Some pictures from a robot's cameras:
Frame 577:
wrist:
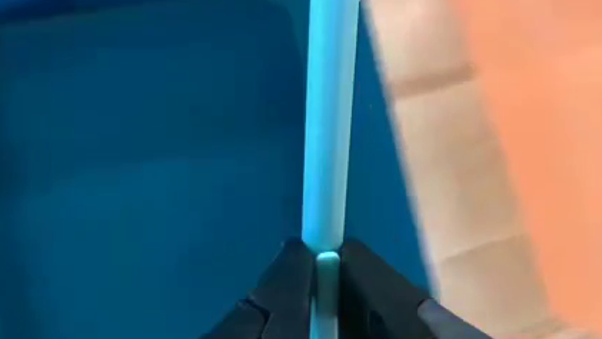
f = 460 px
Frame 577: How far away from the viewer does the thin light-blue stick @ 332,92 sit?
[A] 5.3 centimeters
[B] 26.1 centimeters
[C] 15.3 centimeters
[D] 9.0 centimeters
[D] 9.0 centimeters
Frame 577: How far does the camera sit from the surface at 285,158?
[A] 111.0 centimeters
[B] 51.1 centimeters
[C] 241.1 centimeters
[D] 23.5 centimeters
[D] 23.5 centimeters
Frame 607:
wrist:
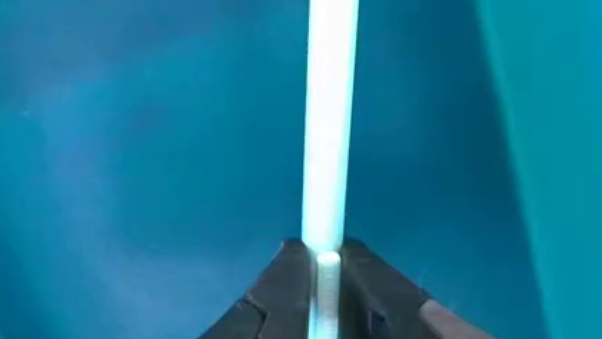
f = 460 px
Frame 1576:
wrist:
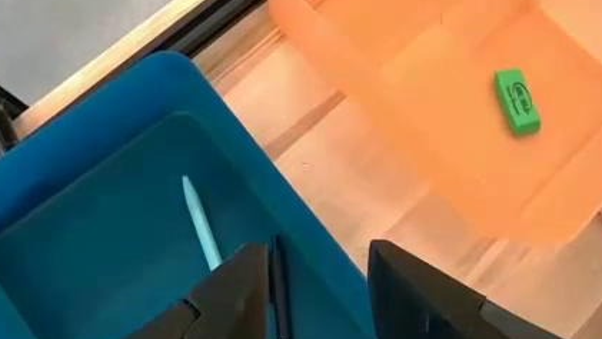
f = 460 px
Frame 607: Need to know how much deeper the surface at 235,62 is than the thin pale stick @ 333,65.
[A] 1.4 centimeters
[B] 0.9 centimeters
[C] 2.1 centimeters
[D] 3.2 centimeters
[D] 3.2 centimeters
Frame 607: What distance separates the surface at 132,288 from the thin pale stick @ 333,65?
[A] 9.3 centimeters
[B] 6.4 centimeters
[A] 9.3 centimeters
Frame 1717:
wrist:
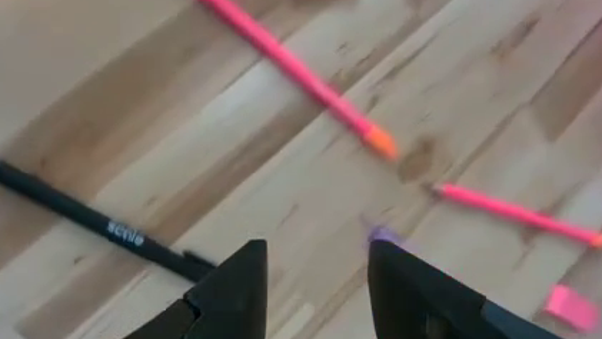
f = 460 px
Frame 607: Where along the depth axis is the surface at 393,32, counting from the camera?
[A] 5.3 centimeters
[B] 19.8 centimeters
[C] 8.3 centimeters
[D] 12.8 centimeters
[D] 12.8 centimeters
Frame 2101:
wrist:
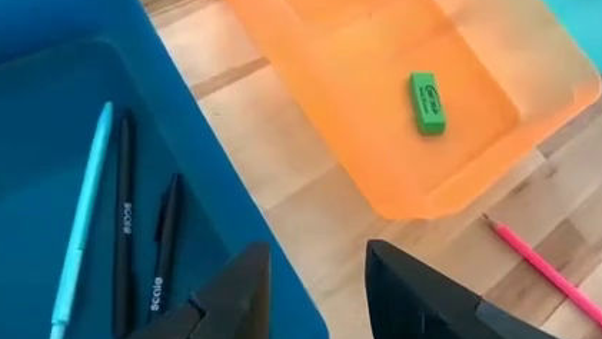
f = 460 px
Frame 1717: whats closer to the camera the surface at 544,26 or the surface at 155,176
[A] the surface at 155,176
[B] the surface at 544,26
[A] the surface at 155,176
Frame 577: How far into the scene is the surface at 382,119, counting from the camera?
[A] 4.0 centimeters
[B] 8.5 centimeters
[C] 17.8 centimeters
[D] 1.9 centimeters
[C] 17.8 centimeters
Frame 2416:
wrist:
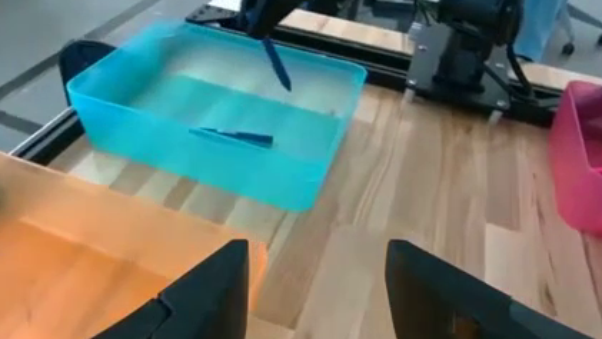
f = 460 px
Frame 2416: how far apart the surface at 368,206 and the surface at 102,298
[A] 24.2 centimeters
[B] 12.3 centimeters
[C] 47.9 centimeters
[A] 24.2 centimeters
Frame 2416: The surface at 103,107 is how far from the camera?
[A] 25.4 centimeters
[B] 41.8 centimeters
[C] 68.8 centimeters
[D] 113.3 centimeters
[B] 41.8 centimeters
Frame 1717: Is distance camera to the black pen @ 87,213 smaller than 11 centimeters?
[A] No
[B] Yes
[A] No
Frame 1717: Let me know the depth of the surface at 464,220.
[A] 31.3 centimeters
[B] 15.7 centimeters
[A] 31.3 centimeters
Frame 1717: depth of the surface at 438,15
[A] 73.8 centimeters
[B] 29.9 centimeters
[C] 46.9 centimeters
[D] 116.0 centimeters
[B] 29.9 centimeters
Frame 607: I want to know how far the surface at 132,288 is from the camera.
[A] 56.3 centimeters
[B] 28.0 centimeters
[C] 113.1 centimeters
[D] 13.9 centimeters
[D] 13.9 centimeters
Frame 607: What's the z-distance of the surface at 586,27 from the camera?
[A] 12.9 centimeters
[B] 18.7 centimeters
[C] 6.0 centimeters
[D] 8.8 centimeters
[A] 12.9 centimeters
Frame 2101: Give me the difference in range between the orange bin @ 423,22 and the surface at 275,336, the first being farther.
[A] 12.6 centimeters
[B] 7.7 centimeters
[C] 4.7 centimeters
[A] 12.6 centimeters
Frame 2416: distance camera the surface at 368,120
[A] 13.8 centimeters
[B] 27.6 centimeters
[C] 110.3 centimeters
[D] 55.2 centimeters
[D] 55.2 centimeters
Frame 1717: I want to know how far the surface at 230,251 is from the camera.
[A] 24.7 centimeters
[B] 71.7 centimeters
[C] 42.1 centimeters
[A] 24.7 centimeters
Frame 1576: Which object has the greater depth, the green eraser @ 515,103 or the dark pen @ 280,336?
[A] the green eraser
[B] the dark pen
[A] the green eraser
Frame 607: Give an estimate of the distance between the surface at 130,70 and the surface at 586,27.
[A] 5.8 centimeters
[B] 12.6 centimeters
[B] 12.6 centimeters
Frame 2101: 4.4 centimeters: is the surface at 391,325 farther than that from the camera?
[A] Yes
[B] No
[A] Yes
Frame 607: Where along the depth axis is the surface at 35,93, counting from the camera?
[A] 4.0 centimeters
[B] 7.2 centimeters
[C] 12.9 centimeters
[C] 12.9 centimeters
